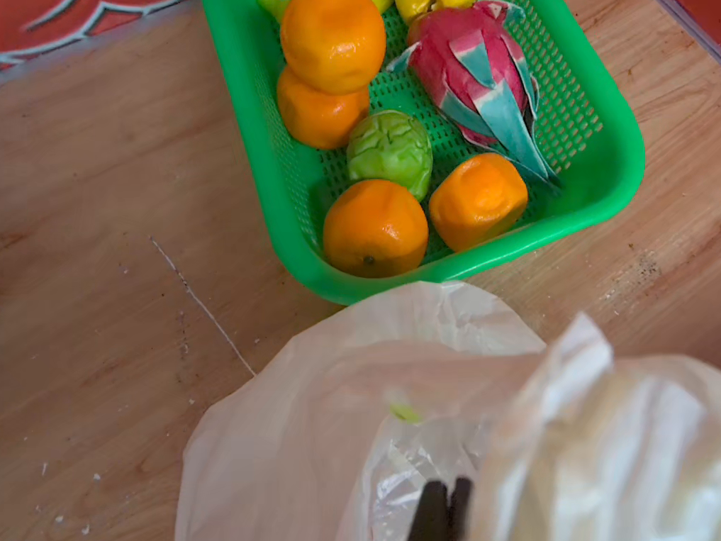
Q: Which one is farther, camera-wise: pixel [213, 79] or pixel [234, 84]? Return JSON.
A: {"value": "pixel [213, 79]"}
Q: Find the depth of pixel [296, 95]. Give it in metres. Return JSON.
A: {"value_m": 0.379}
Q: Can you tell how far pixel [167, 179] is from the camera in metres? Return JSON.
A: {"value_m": 0.422}
